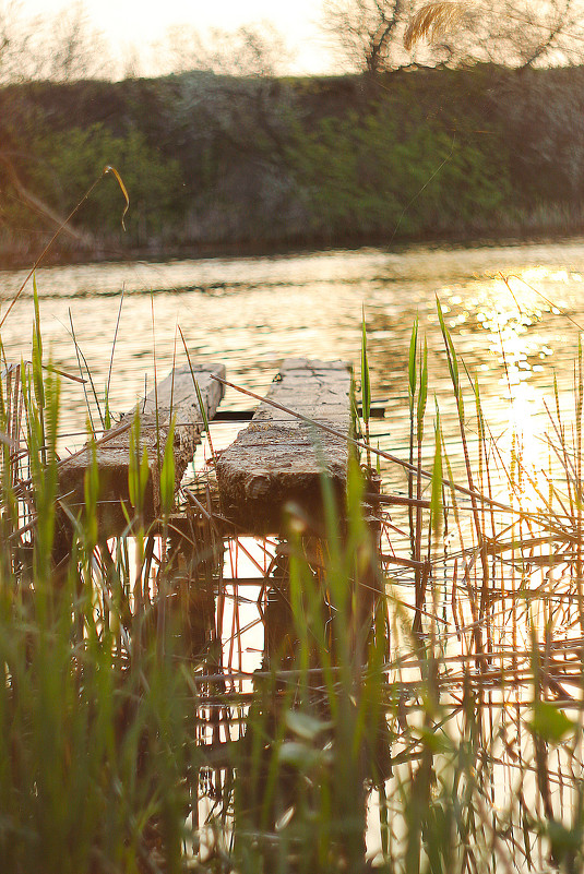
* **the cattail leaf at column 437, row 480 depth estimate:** 7.1 feet.
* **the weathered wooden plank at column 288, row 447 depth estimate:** 9.5 feet.
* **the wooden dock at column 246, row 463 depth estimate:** 9.1 feet.
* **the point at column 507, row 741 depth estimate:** 7.7 feet.
